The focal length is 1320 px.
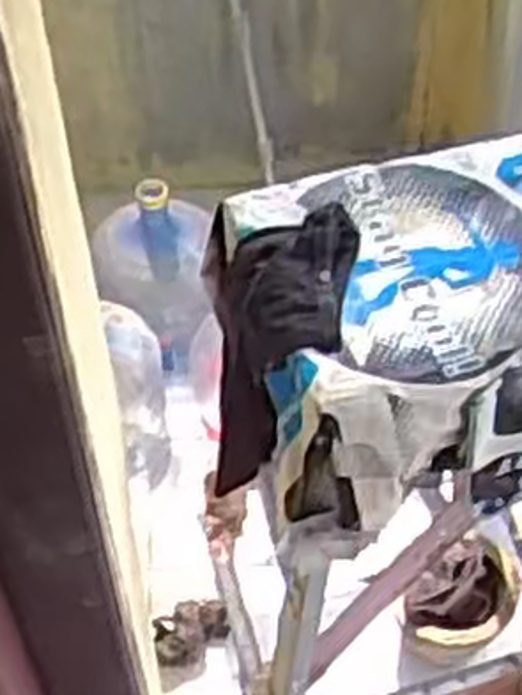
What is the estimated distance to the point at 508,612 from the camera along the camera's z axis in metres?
2.107

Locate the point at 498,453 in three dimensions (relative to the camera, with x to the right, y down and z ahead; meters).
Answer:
(0.274, 0.123, 1.515)

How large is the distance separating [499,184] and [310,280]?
0.260m

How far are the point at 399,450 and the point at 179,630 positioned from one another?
0.933 m

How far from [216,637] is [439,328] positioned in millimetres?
1006

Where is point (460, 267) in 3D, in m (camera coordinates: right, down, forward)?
(0.225, -0.088, 1.489)

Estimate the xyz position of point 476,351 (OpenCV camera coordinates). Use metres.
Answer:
(0.233, 0.004, 1.424)

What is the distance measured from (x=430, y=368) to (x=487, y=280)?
0.425ft

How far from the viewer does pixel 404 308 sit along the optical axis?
4.809 ft

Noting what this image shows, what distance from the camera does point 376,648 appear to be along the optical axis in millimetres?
2178

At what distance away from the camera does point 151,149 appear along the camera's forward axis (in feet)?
9.530

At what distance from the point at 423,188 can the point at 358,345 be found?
23.1 cm

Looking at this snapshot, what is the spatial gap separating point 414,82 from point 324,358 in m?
1.313

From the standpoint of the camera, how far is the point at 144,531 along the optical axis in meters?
2.387

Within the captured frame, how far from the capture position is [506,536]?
6.952ft

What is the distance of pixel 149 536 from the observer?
2.386 metres

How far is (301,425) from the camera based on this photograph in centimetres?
146.1

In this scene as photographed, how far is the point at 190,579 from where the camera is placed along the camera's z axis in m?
2.377
